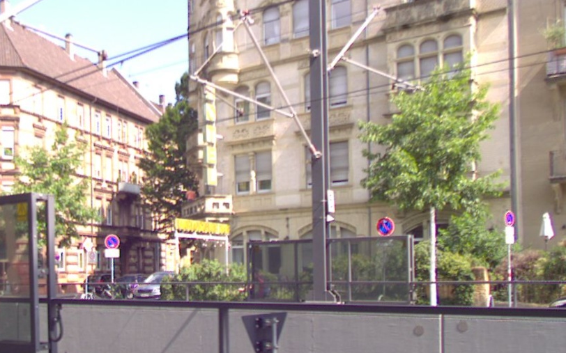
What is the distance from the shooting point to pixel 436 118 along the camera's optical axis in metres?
20.7

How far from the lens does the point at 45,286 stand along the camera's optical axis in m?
4.63

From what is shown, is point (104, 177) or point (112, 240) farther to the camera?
point (104, 177)

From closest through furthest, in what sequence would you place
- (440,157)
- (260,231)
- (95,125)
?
(440,157), (260,231), (95,125)

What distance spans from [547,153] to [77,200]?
18.4 metres

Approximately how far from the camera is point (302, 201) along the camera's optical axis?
111 feet

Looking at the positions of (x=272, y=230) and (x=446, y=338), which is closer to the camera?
(x=446, y=338)

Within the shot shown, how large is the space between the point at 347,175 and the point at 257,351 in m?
21.0

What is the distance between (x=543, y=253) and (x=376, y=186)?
762 cm

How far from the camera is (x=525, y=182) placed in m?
29.5

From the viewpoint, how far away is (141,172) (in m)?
54.1

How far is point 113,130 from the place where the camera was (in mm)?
60268

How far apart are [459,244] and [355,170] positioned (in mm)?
6406

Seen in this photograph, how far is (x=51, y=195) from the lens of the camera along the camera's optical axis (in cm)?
478

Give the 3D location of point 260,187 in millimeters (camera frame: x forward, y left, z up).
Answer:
(35568, 1211, -559)

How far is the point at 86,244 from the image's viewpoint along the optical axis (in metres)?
39.3

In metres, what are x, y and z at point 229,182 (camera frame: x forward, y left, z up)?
(35.70, 2.77, -0.28)

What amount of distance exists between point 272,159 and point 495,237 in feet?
36.2

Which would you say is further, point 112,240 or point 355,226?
point 355,226

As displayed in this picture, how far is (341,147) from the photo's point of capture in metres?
33.4

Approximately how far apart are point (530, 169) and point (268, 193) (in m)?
11.5

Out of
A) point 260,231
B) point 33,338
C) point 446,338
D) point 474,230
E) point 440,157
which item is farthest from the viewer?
point 260,231

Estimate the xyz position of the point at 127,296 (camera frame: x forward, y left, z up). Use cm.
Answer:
(438, 100, -75)
